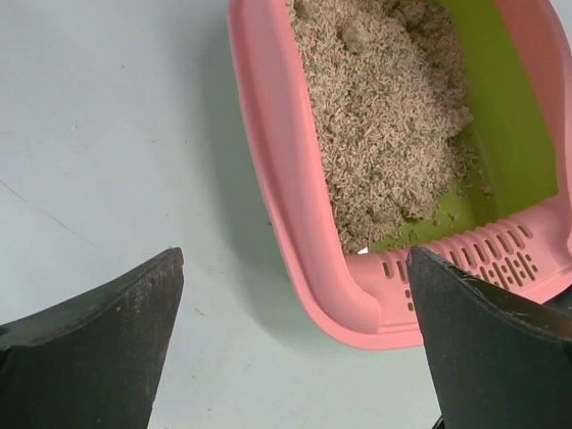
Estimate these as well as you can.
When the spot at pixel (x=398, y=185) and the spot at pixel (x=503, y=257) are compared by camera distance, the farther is the spot at pixel (x=398, y=185).
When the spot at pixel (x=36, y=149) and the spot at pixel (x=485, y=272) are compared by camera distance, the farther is the spot at pixel (x=36, y=149).
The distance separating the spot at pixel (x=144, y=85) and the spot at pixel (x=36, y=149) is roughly 11.8 cm.
